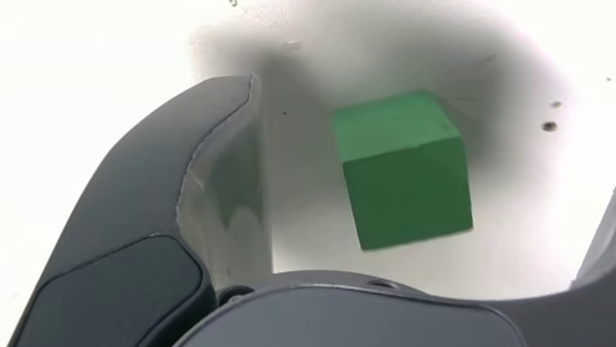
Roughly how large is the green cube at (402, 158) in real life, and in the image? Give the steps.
Actual span ≈ 5.4 cm
Opposite edges: (389, 98), (421, 239)
Apparent span = √((421 − 389)² + (239 − 98)²) = 145 px
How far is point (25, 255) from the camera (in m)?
0.23
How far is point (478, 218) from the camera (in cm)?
21.7
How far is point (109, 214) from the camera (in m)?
0.08
